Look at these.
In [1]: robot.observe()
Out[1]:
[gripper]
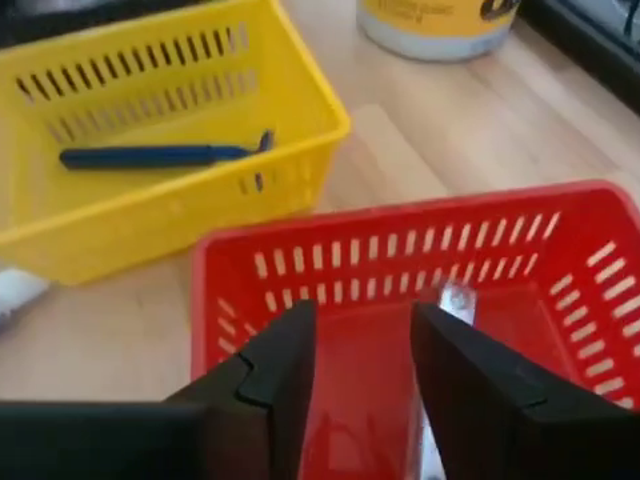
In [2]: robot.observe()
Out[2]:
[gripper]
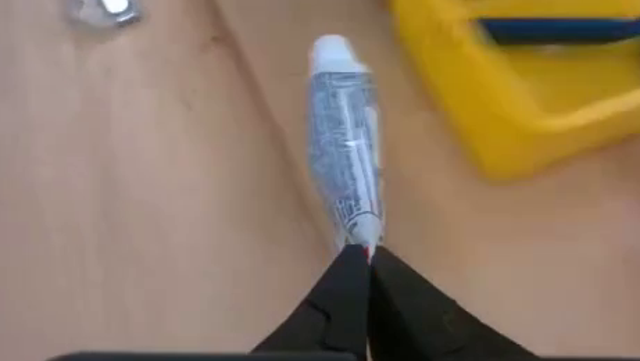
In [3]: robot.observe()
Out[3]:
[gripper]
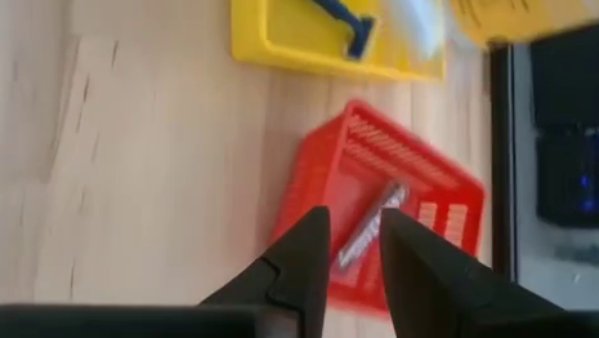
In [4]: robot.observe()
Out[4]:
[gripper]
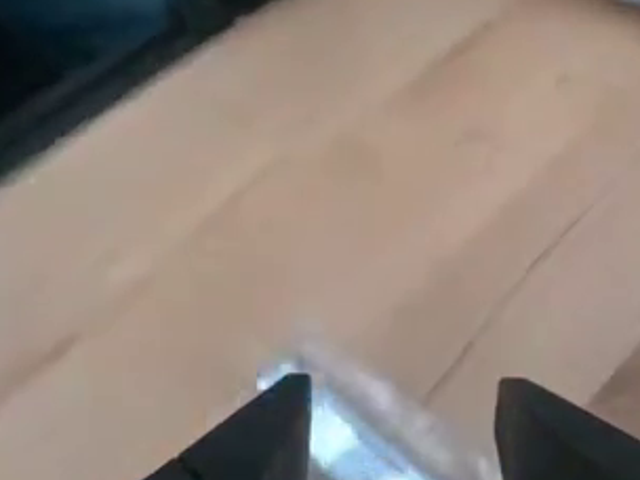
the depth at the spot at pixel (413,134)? 0.185 meters.
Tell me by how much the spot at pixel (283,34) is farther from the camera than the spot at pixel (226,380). 0.060 meters.
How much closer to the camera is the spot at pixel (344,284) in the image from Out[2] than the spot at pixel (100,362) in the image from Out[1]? 0.102 meters.
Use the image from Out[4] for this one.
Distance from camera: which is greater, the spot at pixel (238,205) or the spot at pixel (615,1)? The spot at pixel (615,1).
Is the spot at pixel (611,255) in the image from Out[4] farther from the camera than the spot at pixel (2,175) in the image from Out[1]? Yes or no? No.
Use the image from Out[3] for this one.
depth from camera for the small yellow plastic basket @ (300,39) 0.282 meters.
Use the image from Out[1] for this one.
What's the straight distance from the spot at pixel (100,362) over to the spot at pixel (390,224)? 0.134 meters.
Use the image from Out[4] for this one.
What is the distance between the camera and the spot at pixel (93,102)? 0.203 meters.
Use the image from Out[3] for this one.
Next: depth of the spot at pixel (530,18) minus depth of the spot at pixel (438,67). 0.045 meters.
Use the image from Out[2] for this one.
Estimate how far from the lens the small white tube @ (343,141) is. 0.125 meters.
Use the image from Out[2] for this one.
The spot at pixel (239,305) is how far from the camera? 0.156 meters.
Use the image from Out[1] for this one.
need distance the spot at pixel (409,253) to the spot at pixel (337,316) 0.044 meters.
